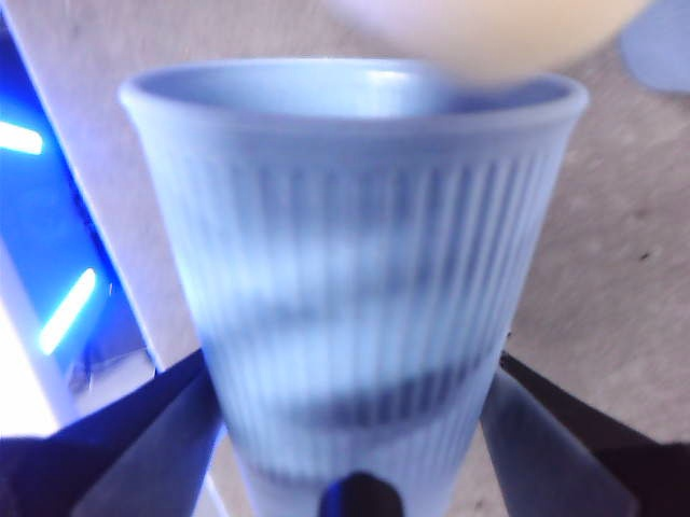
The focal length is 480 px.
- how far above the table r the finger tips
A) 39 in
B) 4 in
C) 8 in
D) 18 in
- B
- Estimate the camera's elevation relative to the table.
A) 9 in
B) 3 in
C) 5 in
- A
